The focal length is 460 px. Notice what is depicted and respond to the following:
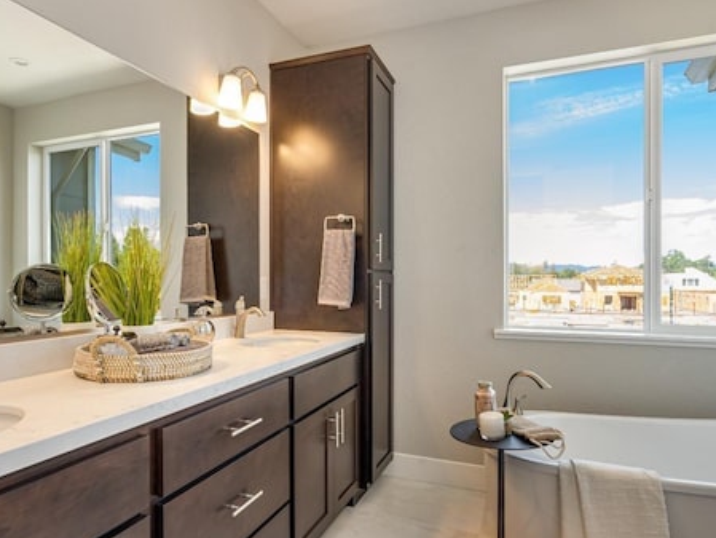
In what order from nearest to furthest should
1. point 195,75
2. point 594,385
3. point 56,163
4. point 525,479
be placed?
point 56,163, point 525,479, point 195,75, point 594,385

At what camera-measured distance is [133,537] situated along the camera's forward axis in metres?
0.97

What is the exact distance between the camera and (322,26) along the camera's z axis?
9.20 feet

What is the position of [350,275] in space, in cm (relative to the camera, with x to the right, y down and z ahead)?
(-4, 4, 235)

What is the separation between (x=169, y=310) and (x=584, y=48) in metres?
2.48

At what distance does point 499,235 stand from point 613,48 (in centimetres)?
110

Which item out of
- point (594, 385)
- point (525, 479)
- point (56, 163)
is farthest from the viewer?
point (594, 385)

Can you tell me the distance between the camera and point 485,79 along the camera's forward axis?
8.85ft

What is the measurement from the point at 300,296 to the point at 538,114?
5.64 ft

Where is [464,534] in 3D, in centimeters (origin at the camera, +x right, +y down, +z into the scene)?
(49, 122, 211)

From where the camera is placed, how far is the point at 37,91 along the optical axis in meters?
1.37

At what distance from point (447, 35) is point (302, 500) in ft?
8.42

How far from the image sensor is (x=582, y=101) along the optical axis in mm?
2682

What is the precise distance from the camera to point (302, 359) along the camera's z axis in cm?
173

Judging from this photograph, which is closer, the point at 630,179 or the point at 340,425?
the point at 340,425

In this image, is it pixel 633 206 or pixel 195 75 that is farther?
pixel 633 206

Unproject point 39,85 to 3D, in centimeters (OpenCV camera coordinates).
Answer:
(-97, -55, 138)

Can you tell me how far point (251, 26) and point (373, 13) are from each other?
704 millimetres

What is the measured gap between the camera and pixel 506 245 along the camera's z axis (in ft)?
8.79

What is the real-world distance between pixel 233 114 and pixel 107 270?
1.10m

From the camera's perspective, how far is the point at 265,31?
8.53ft

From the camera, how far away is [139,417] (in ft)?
3.26

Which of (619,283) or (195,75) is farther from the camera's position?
(619,283)
